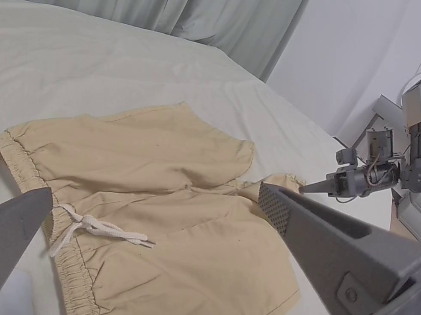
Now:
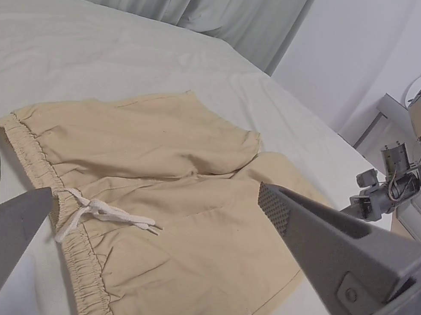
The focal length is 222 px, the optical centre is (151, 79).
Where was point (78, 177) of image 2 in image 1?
[72, 193]
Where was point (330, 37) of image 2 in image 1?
[324, 41]
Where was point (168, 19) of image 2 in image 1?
[162, 29]
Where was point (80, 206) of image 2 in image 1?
[73, 221]
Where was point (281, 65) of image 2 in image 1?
[275, 71]
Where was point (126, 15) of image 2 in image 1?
[120, 26]
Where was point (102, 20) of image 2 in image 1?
[96, 32]
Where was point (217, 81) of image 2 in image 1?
[211, 90]
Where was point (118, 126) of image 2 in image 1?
[111, 142]
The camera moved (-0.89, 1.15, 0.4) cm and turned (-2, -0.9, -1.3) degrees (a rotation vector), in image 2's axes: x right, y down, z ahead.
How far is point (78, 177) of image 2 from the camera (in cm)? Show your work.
Same point in image 1: (72, 193)
Lens distortion: too large to triangulate
Depth by eye ≈ 23.3 cm
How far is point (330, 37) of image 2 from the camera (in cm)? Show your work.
Same point in image 1: (324, 41)
Lens distortion: too large to triangulate
Depth by eye ≈ 167.5 cm
